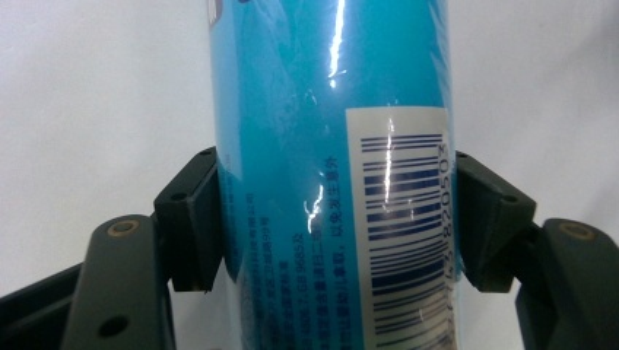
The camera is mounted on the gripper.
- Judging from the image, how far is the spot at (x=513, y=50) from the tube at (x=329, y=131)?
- ~110mm
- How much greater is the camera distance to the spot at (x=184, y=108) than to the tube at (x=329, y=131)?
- ~53mm
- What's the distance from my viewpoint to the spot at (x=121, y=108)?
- ~105mm
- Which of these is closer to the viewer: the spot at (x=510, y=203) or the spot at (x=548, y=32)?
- The spot at (x=510, y=203)
